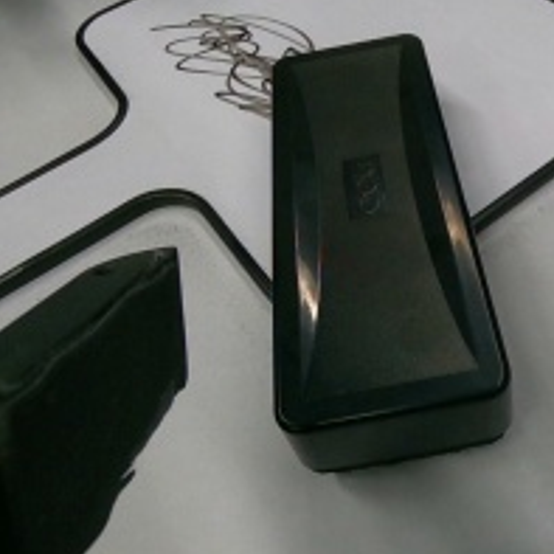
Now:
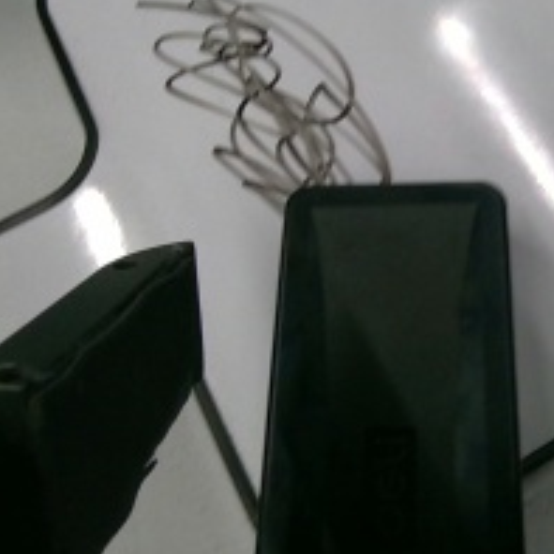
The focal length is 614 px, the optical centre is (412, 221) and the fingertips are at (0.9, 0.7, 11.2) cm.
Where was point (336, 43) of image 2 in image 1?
[297, 26]
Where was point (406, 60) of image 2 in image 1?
[348, 24]
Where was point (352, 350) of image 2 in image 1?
[328, 126]
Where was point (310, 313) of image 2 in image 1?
[297, 114]
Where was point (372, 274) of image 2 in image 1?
[336, 88]
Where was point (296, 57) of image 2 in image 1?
[270, 37]
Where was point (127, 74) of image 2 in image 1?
[147, 66]
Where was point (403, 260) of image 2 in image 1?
[356, 78]
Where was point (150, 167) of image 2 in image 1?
[168, 112]
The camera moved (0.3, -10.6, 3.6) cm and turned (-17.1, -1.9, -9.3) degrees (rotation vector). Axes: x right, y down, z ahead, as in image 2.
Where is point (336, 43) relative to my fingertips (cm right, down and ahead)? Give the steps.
In image 1: (297, 26)
Lens distortion: small
With the camera's turn undone = (297, 26) rotated by (17.1, 1.9, 9.3) degrees = (356, -220)
Shift in y = -220 − 43 = -263 px
Pixels from centre = -220 − 221 = -441 px
Depth = (focal length × move down − pixels from centre × move ahead) / shift = (614 × (-10.6) − (-441) × 3.6) / (-263) = (-6508.4 − (-1587.6)) / (-263) = -4920.8 / (-263) = 18.7 cm
Right of the camera = (x − centre x) × depth / focal length = (336 − 412) × 18.7 / 614 = -2.3 cm
Down from the camera = (y − centre y) × depth / focal length = (43 − 221) × 18.7 / 614 = -5.4 cm
Offset = (right, down, depth) − fingertips = (-2.3, -5.4, 18.7) − (0.9, 0.7, 11.2) = (-3.2, -6.1, 7.5) cm
Between the fingers? no
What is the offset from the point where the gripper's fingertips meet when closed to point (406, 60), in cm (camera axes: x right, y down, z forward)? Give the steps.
In image 1: (348, 24)
Lens distortion: small
With the camera's turn undone = (348, 24) rotated by (17.1, 1.9, 9.3) degrees = (414, -214)
Shift in y = -214 − 60 = -274 px
Pixels from centre = -214 − 221 = -435 px
Depth = (focal length × move down − pixels from centre × move ahead) / shift = (614 × (-10.6) − (-435) × 3.6) / (-274) = (-6508.4 − (-1566)) / (-274) = -4942.4 / (-274) = 18.0 cm
Right of the camera = (x − centre x) × depth / focal length = (406 − 412) × 18.0 / 614 = -0.2 cm
Down from the camera = (y − centre y) × depth / focal length = (60 − 221) × 18.0 / 614 = -4.7 cm
Offset = (right, down, depth) − fingertips = (-0.2, -4.7, 18.0) − (0.9, 0.7, 11.2) = (-1.1, -5.4, 6.8) cm
Between the fingers? no
